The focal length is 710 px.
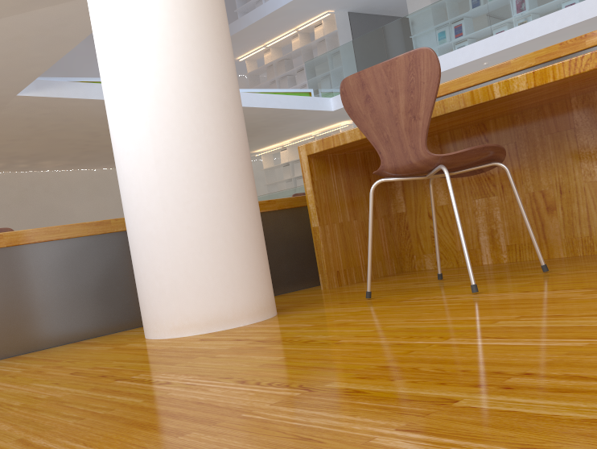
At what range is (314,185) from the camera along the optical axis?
2.93m

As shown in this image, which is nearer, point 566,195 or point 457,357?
point 457,357

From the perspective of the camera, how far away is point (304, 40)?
46.1ft

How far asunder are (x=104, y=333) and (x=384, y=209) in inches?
52.4

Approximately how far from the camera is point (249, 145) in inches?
557

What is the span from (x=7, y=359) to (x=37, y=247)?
1.27 ft

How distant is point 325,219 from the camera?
295 cm

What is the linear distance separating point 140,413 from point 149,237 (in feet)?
3.40

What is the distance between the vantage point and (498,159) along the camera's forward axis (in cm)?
223

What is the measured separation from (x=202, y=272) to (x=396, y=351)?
0.91m

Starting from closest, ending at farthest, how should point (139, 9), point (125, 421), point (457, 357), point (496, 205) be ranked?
point (125, 421) → point (457, 357) → point (139, 9) → point (496, 205)

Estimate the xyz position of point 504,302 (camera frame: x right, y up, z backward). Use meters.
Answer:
(0.49, -0.19, -1.70)

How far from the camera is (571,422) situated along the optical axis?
0.74 meters

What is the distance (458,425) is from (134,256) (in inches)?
61.1

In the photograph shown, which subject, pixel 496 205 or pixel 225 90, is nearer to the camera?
pixel 225 90

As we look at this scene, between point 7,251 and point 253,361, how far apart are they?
128 cm

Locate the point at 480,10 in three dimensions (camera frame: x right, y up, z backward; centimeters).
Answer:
(240, 281, -958)

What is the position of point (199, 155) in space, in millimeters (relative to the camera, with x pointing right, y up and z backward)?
(-292, 200, -2097)

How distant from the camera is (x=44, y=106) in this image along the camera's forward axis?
31.2ft

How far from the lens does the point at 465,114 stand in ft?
8.08

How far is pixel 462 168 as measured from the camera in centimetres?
231

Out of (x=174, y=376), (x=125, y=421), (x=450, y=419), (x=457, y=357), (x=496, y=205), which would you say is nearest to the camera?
(x=450, y=419)

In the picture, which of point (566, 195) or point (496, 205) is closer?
point (566, 195)
